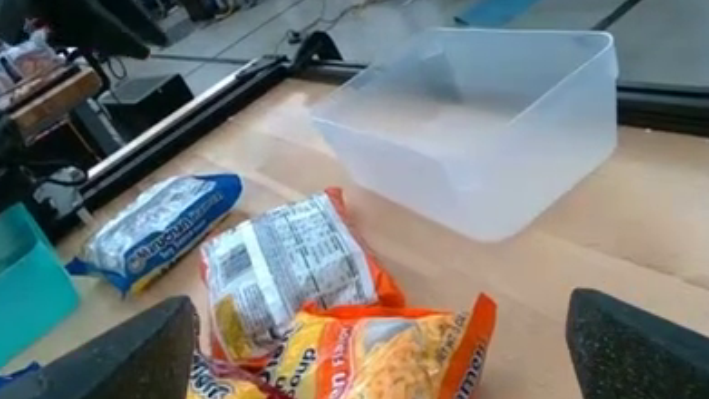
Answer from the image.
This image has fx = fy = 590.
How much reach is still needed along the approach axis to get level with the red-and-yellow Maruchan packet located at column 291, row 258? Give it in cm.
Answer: Around 22.0 cm
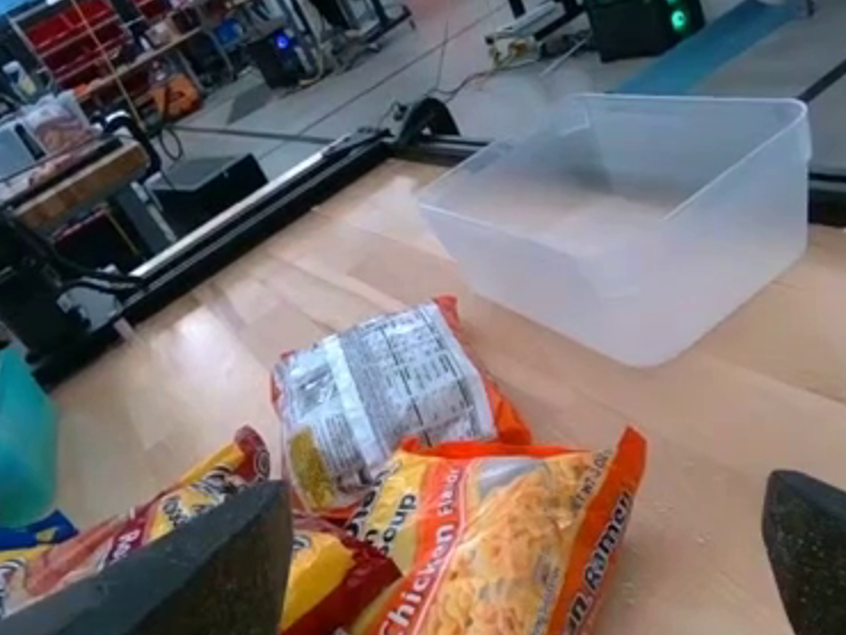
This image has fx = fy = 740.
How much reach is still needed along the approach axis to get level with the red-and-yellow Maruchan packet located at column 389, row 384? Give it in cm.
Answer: Around 22.3 cm
